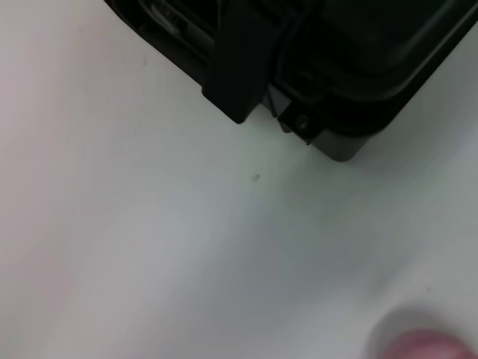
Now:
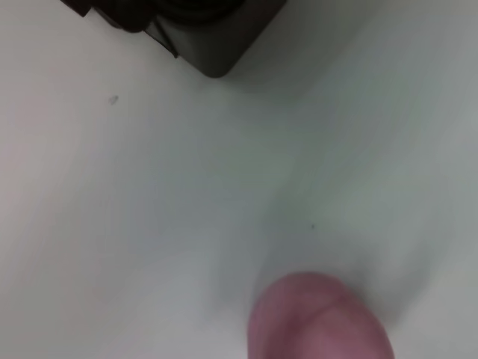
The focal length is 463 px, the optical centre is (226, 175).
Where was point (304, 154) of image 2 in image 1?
[416, 226]
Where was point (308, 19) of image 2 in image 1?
[418, 115]
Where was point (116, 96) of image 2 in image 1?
[258, 175]
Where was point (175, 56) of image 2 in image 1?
[308, 143]
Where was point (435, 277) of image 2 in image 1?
out of view
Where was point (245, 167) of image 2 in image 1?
[364, 236]
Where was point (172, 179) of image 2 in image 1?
[302, 243]
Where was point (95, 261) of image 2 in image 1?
[236, 309]
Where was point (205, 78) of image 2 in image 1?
[331, 161]
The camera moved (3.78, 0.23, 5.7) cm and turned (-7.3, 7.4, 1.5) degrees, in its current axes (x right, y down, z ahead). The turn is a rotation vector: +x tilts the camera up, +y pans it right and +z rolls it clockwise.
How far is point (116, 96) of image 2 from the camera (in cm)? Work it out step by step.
Match in image 1: (258, 175)
Lens distortion: small
With the camera's turn undone = (258, 175) rotated by (7.3, -7.4, -1.5) degrees = (197, 116)
Parallax in x = 197 - 116 = 81 px
Pixels from centre = 197 - 226 = -29 px
Depth = (focal length * move right - pixels from centre * move ahead) / parallax = (463 * 3.78 - (-29) * 5.7) / 81 = (1750.14 - (-165.3)) / 81 = 1915.44 / 81 = 23.6 cm
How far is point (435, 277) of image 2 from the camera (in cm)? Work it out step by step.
Match in image 1: out of view, so can't triangulate
Estimated depth ~ 25.0 cm
